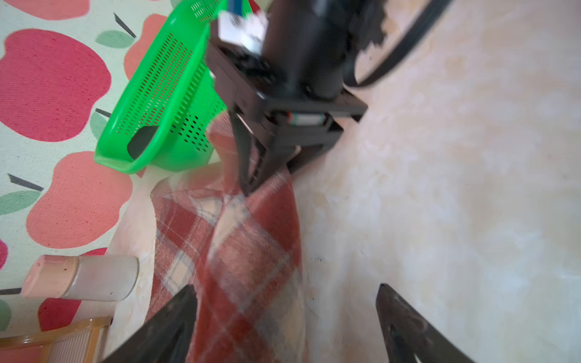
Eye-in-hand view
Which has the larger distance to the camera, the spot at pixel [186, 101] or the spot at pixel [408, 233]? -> The spot at pixel [186, 101]
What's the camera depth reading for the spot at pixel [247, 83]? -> Approx. 4 inches
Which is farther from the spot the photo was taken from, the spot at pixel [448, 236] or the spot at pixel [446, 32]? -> The spot at pixel [446, 32]
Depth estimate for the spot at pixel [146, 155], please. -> Approx. 10 inches
